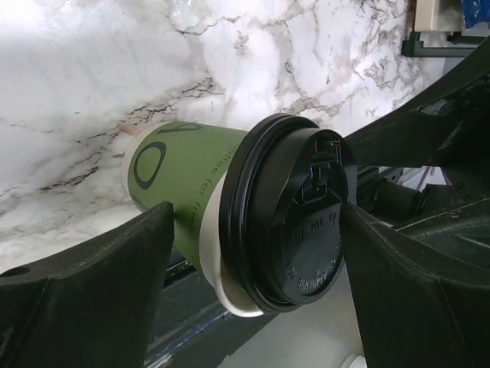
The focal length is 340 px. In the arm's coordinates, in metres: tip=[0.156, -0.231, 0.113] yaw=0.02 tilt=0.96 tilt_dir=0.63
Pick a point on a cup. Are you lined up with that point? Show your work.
Cup: at (257, 196)
Spot straight below the gripper: (256, 208)
Error right in the image ≈ -0.013 m
Error up in the image ≈ 0.016 m
Image right, in the arm's axes = (cos(yaw), sin(yaw)) = (cos(0.02), sin(0.02)) = (1.000, 0.020)
Image up, in the arm's axes = (-sin(yaw), cos(yaw)) = (-0.020, 1.000)
Move = error right × image right + error up × image up = -0.013 × (1.000, 0.020) + 0.016 × (-0.020, 1.000) = (-0.013, 0.016) m
Target = tip + move = (0.156, -0.231) + (-0.013, 0.016) = (0.143, -0.215) m
Distance to move = √((-0.013)² + 0.016²) = 0.021 m
Lined up (within 0.02 m)? 0.021 ≥ 0.02, so no
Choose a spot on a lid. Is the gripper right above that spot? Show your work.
Lid: at (290, 179)
Spot straight below the gripper: (256, 208)
Error right in the image ≈ -0.005 m (as if seen from straight overhead; perspective puts the point's pixel right of the landing spot)
Error up in the image ≈ 0.023 m
Image right, in the arm's axes = (cos(yaw), sin(yaw)) = (cos(0.02), sin(0.02)) = (1.000, 0.020)
Image up, in the arm's axes = (-sin(yaw), cos(yaw)) = (-0.020, 1.000)
Move = error right × image right + error up × image up = -0.005 × (1.000, 0.020) + 0.023 × (-0.020, 1.000) = (-0.005, 0.023) m
Target = tip + move = (0.156, -0.231) + (-0.005, 0.023) = (0.151, -0.208) m
Distance to move = √((-0.005)² + 0.023²) = 0.024 m
Lined up (within 0.02 m)? 0.024 ≥ 0.02, so no
